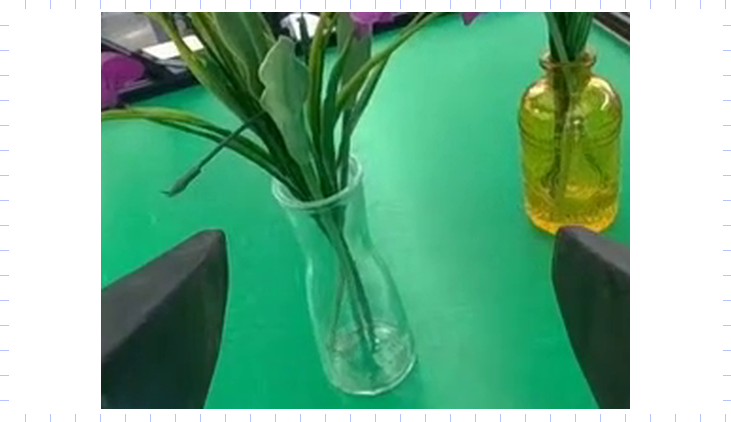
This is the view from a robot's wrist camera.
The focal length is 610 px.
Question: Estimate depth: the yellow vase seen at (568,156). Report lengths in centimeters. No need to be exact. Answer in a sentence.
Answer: The z-distance from the camera to the yellow vase seen at (568,156) is 41cm.

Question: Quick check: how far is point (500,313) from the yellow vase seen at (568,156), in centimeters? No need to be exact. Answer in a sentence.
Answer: The segment joining point (500,313) and the yellow vase seen at (568,156) has a length of 11cm.

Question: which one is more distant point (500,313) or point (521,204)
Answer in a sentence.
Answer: From the camera's viewpoint, the farther of point (500,313) and point (521,204) is point (521,204).

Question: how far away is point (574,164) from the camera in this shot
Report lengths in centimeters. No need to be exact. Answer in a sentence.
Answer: Point (574,164) appears at a camera distance of 41cm.

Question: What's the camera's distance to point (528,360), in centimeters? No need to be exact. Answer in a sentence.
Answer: Along the camera's viewing axis, point (528,360) is 37cm out.

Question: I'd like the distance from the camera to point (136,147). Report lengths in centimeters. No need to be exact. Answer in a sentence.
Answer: The distance from the camera to point (136,147) is 68cm.

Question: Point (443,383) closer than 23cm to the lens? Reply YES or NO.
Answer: NO

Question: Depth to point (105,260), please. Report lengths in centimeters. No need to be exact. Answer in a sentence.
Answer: The camera depth at point (105,260) is 53cm.

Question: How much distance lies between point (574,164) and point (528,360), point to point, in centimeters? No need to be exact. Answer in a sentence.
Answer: The distance of point (574,164) from point (528,360) is about 13cm.

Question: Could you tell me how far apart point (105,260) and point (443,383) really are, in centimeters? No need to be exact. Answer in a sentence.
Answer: The vector from point (105,260) to point (443,383) has a length of 32cm.

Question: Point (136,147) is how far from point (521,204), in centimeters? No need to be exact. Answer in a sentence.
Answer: Point (521,204) and point (136,147) sit about 44cm from each other.

